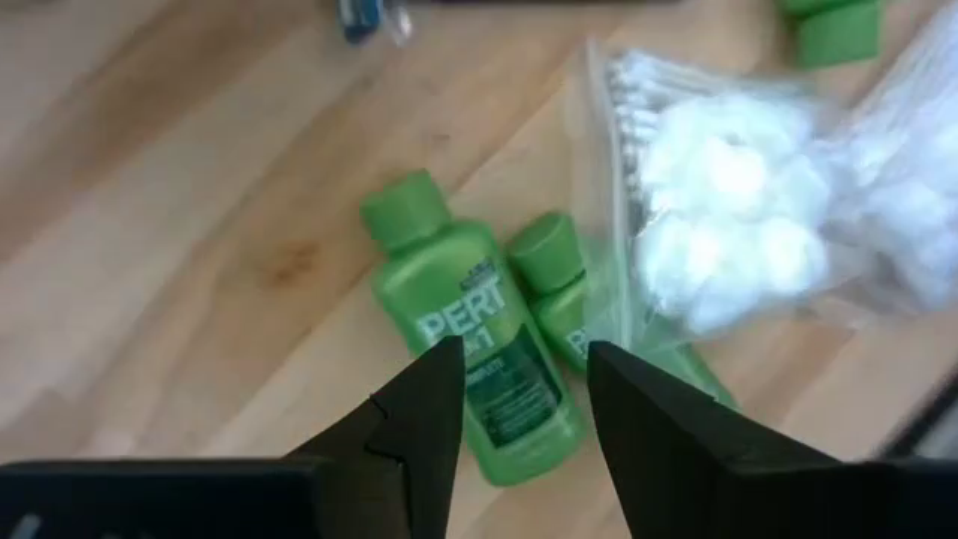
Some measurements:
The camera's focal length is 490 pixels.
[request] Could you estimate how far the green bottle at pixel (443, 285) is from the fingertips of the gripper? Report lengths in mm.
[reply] 32
